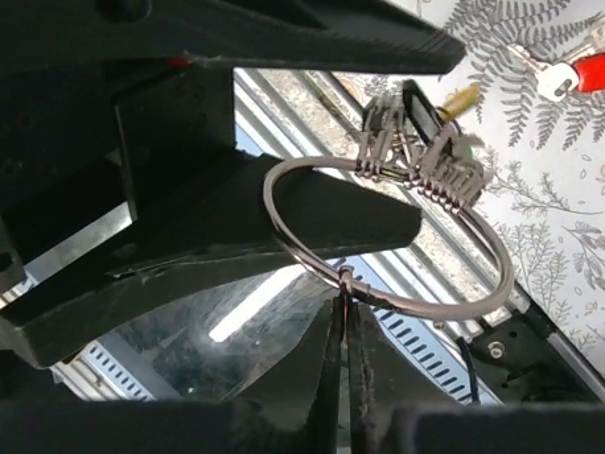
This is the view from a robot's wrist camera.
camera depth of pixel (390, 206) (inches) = 7
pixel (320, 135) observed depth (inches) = 17
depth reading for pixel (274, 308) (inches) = 21
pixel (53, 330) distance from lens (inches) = 6
